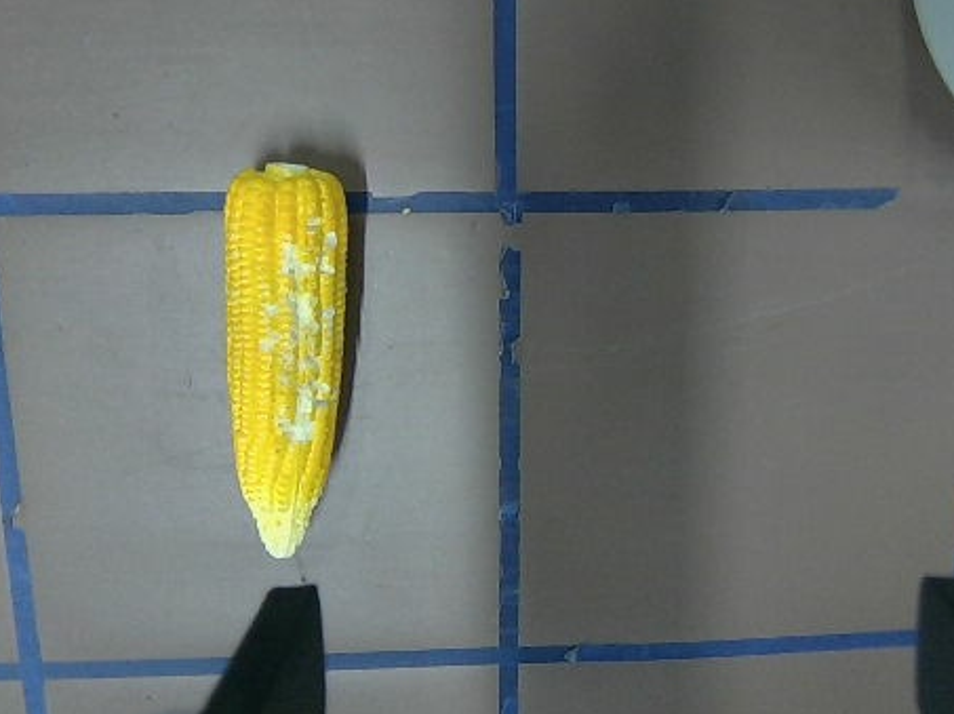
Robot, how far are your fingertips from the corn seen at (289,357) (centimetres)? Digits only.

28.2

